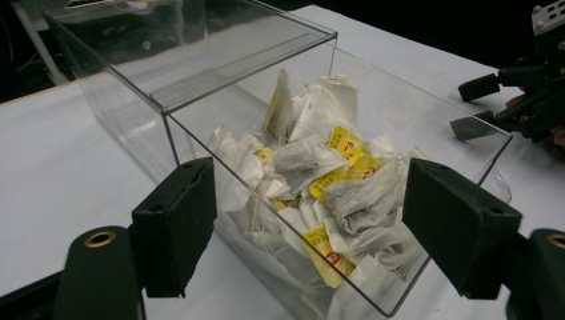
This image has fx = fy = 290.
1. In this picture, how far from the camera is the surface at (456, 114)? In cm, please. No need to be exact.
Roughly 19 cm.
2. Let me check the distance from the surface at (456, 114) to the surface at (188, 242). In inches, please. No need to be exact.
Roughly 7 in.
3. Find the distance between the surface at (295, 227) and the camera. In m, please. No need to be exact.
Roughly 0.17 m.
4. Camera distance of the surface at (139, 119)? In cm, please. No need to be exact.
Roughly 19 cm.
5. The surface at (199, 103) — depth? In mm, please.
Roughly 193 mm.
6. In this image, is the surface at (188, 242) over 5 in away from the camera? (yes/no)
No.
